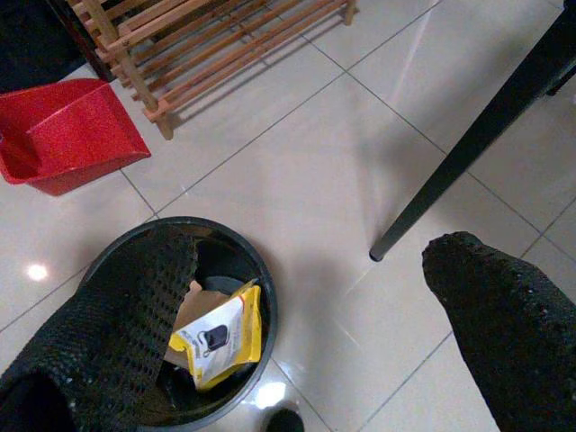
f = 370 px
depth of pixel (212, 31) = 32.5 in
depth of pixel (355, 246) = 27.1 in
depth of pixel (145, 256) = 3.1 in
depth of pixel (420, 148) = 29.7 in
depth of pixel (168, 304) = 3.3 in
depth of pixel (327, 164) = 29.6 in
